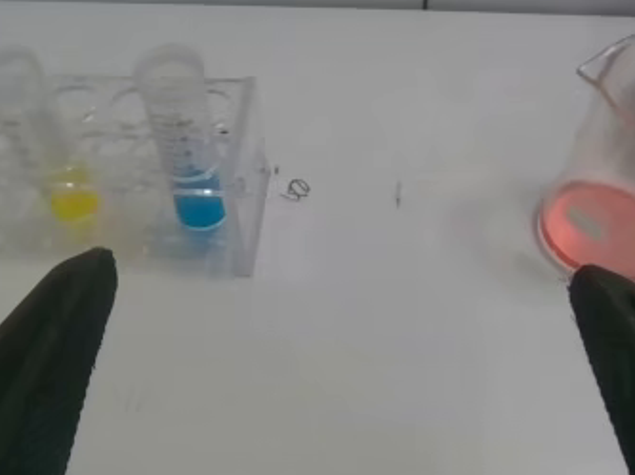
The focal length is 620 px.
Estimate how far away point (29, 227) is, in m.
0.38
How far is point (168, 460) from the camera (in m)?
0.30
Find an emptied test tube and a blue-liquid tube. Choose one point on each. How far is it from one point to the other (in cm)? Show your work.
Emptied test tube: pixel (10, 81), depth ≈ 27.7 cm
Blue-liquid tube: pixel (170, 75), depth ≈ 27.1 cm
Offset across the image ≈ 7.3 cm
Depth offset = 27.7 - 27.1 = 0.6 cm
Total distance = sqrt(offset across the image^2 + depth offset^2) = sqrt(7.3^2 + 0.6^2) = 7.3 cm
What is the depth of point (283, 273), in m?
0.35
